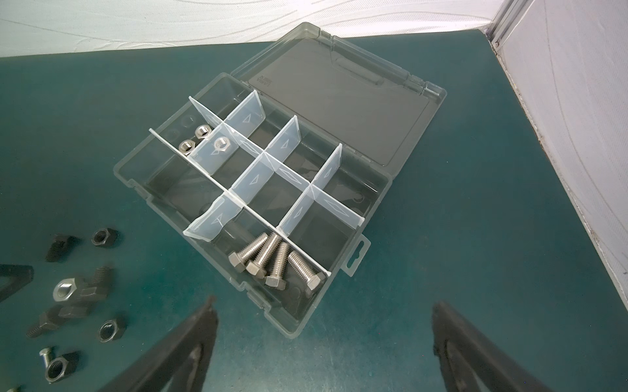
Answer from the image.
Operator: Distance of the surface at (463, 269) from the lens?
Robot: 277mm
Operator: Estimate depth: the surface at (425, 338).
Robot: 249mm
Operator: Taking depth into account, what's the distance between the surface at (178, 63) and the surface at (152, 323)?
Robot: 424mm
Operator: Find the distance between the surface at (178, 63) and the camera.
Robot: 429mm
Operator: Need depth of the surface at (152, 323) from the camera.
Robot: 260mm
